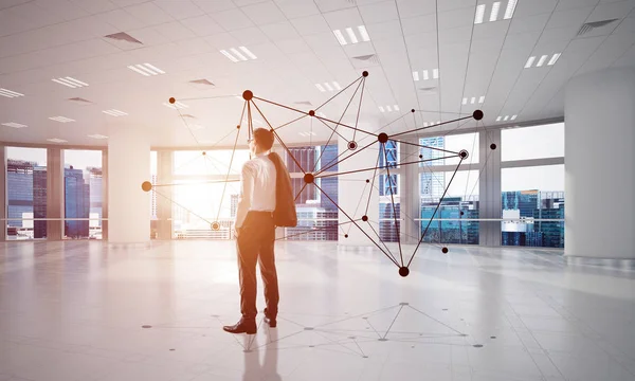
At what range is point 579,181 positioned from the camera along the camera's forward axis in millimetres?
7285

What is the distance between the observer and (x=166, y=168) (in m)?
14.6

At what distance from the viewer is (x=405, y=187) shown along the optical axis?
480 inches

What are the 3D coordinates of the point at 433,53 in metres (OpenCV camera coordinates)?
(1.80, -2.13, 6.01)

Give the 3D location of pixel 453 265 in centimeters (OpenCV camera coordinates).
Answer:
(248, 136, 705)

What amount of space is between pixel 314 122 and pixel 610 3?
674 cm

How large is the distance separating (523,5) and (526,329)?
3729 mm

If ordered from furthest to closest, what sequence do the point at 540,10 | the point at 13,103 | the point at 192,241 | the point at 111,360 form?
the point at 192,241, the point at 13,103, the point at 540,10, the point at 111,360

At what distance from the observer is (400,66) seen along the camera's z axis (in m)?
6.53

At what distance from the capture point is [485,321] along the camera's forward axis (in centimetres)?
332

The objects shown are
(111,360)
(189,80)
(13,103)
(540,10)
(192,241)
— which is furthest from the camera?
(192,241)

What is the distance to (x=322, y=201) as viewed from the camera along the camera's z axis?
13.1m

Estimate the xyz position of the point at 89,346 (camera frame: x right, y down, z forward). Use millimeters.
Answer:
(-1599, 1095, 2709)

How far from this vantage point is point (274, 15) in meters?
4.81

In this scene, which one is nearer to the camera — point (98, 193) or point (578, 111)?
point (578, 111)

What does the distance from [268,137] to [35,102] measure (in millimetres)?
7990

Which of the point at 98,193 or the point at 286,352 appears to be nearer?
the point at 286,352

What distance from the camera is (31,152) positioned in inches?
539

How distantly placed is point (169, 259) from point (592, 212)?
831 cm

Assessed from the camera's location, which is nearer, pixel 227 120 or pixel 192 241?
pixel 227 120

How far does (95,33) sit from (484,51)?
18.4 feet

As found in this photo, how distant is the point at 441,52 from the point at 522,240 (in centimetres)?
689

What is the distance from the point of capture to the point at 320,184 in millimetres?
13352
